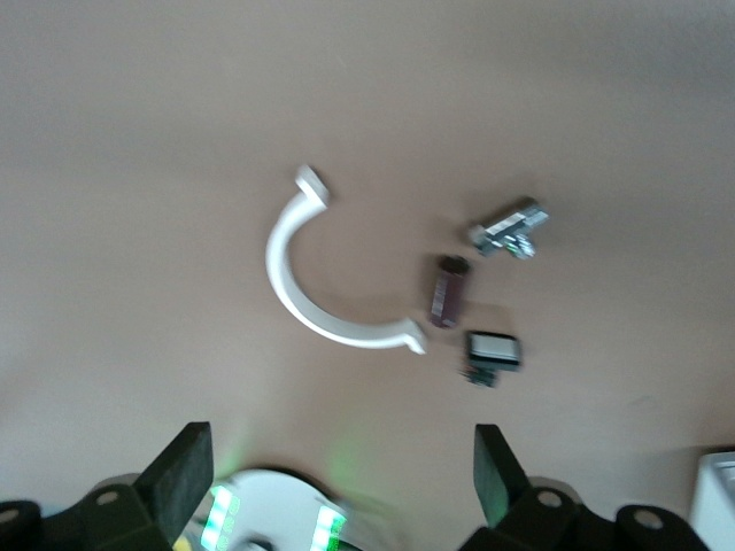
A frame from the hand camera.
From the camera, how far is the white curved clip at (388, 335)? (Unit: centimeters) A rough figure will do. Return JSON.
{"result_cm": 43}
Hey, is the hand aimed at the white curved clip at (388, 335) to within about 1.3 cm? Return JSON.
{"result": false}
